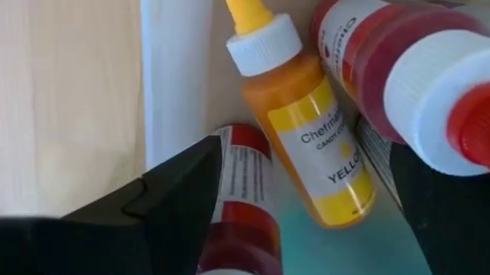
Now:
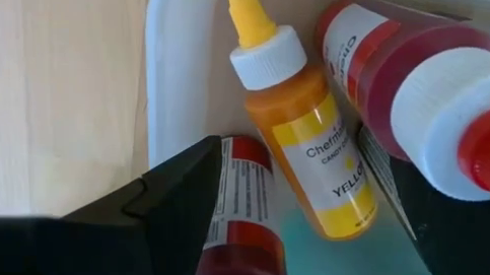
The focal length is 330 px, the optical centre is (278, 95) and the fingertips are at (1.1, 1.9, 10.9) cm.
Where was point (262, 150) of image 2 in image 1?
[261, 139]
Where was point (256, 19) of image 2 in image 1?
[252, 7]
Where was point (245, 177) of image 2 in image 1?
[242, 161]
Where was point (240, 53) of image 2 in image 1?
[237, 39]
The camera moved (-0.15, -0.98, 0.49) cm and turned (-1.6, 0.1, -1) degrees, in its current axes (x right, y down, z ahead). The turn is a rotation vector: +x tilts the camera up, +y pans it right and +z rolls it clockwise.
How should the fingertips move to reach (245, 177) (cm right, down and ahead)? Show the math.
Same point in image 1: (242, 161)
Lens distortion: small
Corrected for the turn = (242, 161) rotated by (1.6, -0.1, 1) degrees = (241, 151)
Shift in y = 151 - 177 = -26 px
Pixels from centre = 151 - 95 = 56 px
Depth = (focal length * move down - pixels from centre * move ahead) / shift = (330 * (-0.98) - 56 * 0.49) / (-26) = (-323.4 - 27.44) / (-26) = -350.84 / (-26) = 13.5 cm
Right of the camera = (x - centre x) * depth / focal length = (245 - 278) * 13.5 / 330 = -1.4 cm
Down from the camera = (y - centre y) * depth / focal length = (177 - 95) * 13.5 / 330 = 3.4 cm
Offset = (right, down, depth) - fingertips = (-1.4, 3.4, 13.5) - (1.1, 1.9, 10.9) = (-2.5, 1.5, 2.6) cm
If I closed now, would that point be between the fingertips? no
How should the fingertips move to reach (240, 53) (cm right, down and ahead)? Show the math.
Same point in image 1: (237, 39)
Lens distortion: small
Corrected for the turn = (237, 39) rotated by (1.6, -0.1, 1) degrees = (237, 29)
Shift in y = 29 - 53 = -24 px
Pixels from centre = 29 - 95 = -66 px
Depth = (focal length * move down - pixels from centre * move ahead) / shift = (330 * (-0.98) - (-66) * 0.49) / (-24) = (-323.4 - (-32.34)) / (-24) = -291.06 / (-24) = 12.1 cm
Right of the camera = (x - centre x) * depth / focal length = (240 - 278) * 12.1 / 330 = -1.4 cm
Down from the camera = (y - centre y) * depth / focal length = (53 - 95) * 12.1 / 330 = -1.5 cm
Offset = (right, down, depth) - fingertips = (-1.4, -1.5, 12.1) - (1.1, 1.9, 10.9) = (-2.5, -3.4, 1.2) cm
If I closed now, would that point be between the fingertips? no
